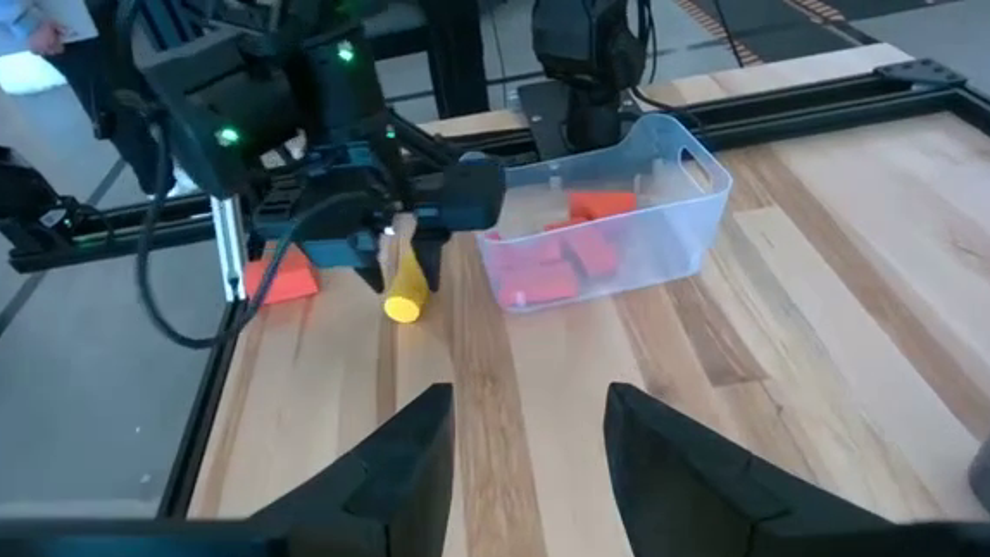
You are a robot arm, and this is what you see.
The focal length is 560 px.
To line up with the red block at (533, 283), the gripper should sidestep right.
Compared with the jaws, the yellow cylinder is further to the left in the image.
